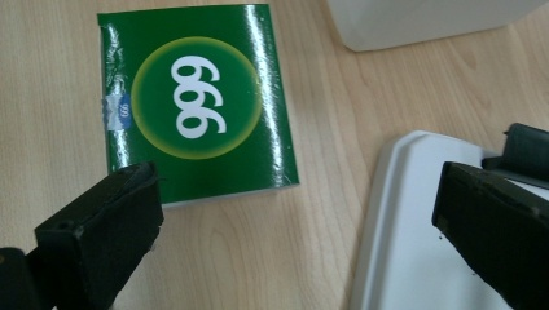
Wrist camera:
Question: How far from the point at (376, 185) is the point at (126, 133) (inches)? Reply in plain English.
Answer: It's about 6.1 inches.

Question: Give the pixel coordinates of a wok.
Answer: No wok in view, so I can't say.

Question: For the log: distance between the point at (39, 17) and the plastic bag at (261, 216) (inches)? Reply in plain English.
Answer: This photo doesn't show any plastic bag.

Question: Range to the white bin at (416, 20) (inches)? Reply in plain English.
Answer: 6.9 inches or so.

